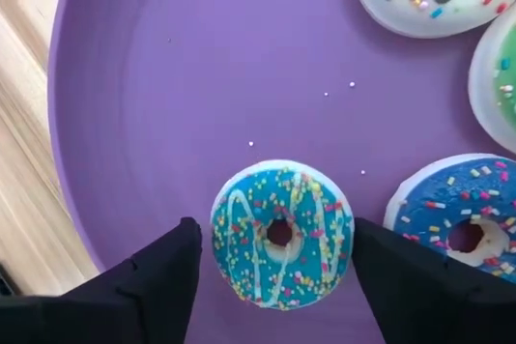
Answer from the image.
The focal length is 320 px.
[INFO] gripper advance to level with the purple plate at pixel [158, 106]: 1.7 cm.
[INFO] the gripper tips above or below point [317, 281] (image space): Above.
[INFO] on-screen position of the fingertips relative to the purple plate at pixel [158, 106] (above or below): Below.
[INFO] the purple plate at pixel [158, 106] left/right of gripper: Left.
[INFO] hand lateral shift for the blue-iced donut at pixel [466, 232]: 5.4 cm right.
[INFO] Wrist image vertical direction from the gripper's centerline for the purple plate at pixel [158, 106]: Up.
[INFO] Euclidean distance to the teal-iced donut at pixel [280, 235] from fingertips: 0.6 cm.
